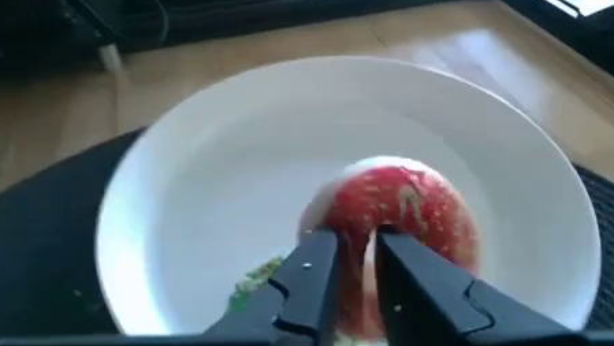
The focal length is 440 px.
Question: Tell me if the surface at column 238, row 153 is beyond 41 cm from the camera.
Answer: nope

Question: distance from camera to the spot near column 398, row 222 (centimetres)?
Answer: 10.3

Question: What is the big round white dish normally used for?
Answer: It is normally used for serving and eating food.

Question: Determine the distance from the surface at column 482, row 186 to the spot near column 398, row 222. Measure in centimetres.
Answer: 12.1

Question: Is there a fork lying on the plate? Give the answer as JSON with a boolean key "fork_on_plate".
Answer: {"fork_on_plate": false}

Question: Determine whether the surface at column 249, row 104 is located at a distance greater than 20 cm from the camera.
Answer: yep

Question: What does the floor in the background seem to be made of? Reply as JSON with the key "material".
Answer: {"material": "wood"}

